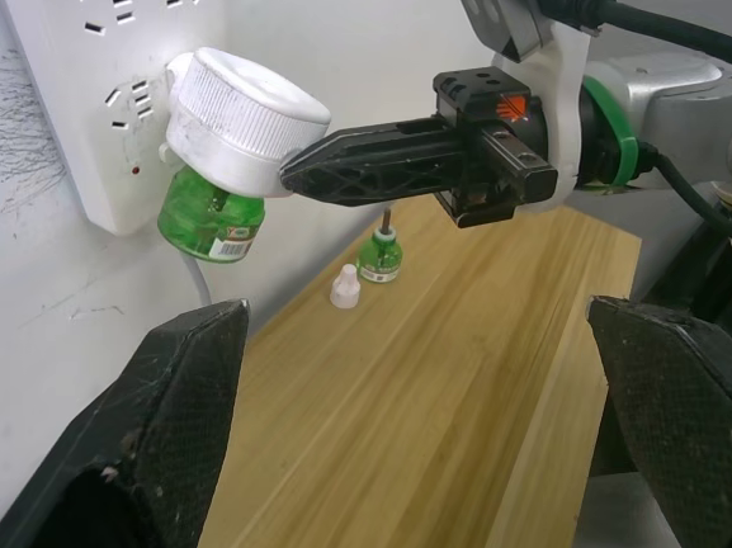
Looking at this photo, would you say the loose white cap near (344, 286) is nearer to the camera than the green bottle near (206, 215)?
No
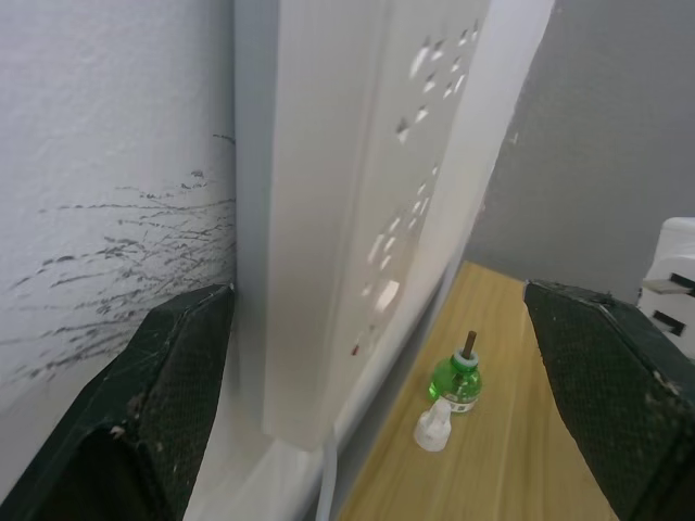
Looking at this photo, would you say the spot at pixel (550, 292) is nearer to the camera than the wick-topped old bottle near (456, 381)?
Yes
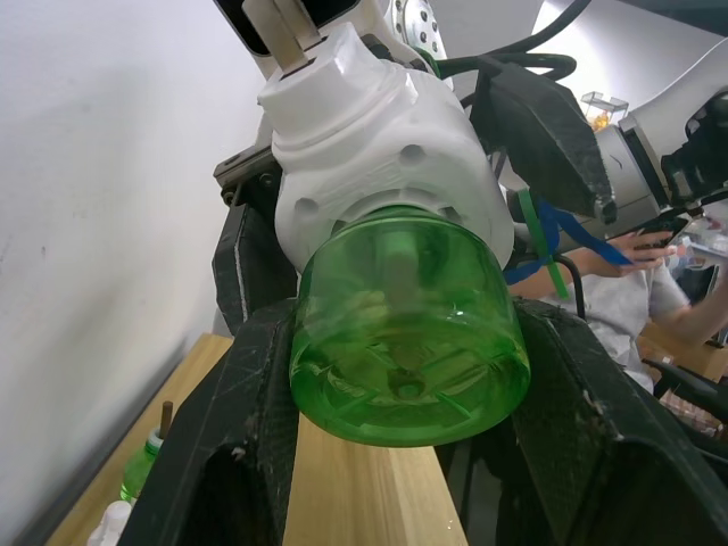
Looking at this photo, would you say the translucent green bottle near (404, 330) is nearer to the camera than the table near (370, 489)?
Yes
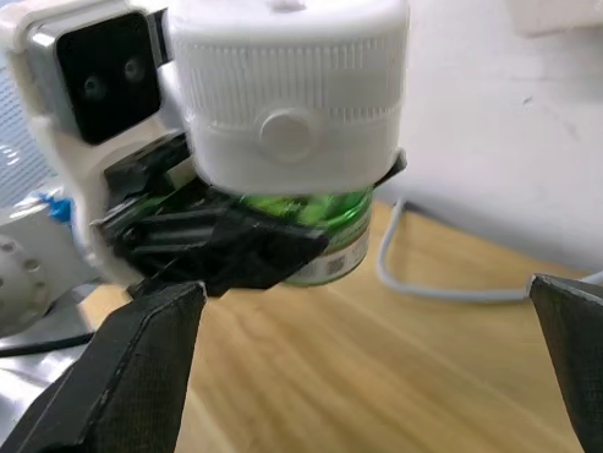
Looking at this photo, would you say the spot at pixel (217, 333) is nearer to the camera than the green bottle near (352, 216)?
No
